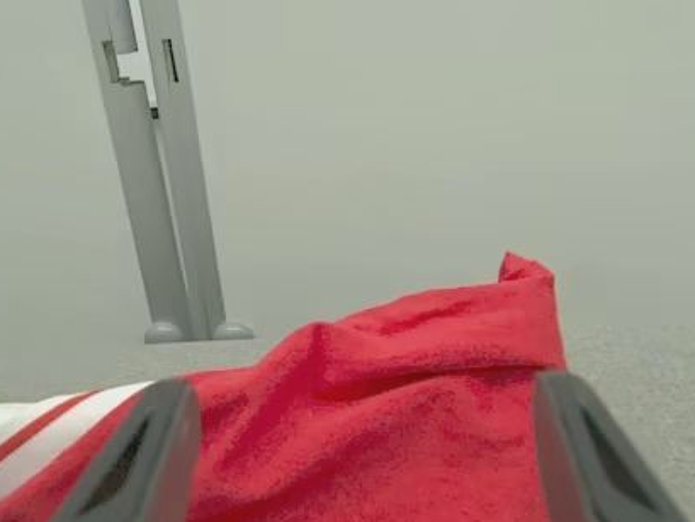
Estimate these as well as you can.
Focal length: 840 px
In camera coordinates, pixel (269, 376) has a depth of 9.9 in.
In camera coordinates, pixel (400, 41) has a depth of 28.3 in.
In camera coordinates, pixel (182, 56) has a depth of 28.5 in.
In camera coordinates, pixel (2, 323) has a depth of 32.6 in.
In camera coordinates, pixel (347, 398) has a depth of 10.5 in.
In camera coordinates, pixel (344, 298) has a depth of 31.4 in.
